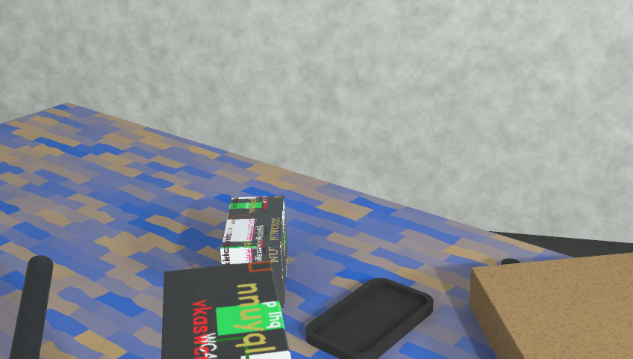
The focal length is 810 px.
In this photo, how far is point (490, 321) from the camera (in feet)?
2.649

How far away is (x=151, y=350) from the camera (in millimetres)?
827

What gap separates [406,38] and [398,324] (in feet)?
6.709

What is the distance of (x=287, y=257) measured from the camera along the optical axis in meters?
0.990

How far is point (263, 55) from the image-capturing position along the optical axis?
9.627 ft

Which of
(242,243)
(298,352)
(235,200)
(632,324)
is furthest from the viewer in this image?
(235,200)

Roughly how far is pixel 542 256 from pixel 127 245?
514 millimetres

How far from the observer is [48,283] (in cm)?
69.6

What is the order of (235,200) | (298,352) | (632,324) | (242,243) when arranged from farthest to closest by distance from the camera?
(235,200), (242,243), (298,352), (632,324)

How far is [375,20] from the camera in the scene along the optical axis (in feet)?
9.122

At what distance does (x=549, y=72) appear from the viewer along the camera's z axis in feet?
8.884

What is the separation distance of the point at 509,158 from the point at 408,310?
208.7cm

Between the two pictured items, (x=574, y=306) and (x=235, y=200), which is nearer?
(x=574, y=306)

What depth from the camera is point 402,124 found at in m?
2.910

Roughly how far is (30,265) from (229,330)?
0.419 metres

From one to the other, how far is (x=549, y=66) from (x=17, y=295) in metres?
2.150

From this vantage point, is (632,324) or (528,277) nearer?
(632,324)

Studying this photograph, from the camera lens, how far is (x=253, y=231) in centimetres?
89.2

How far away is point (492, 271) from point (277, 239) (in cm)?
22.9

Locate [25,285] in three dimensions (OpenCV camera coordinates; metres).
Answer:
(-0.245, 0.089, 0.687)

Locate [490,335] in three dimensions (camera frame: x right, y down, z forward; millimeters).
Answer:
(174, 155, 811)

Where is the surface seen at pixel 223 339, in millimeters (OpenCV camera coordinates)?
(-39, 67, 339)
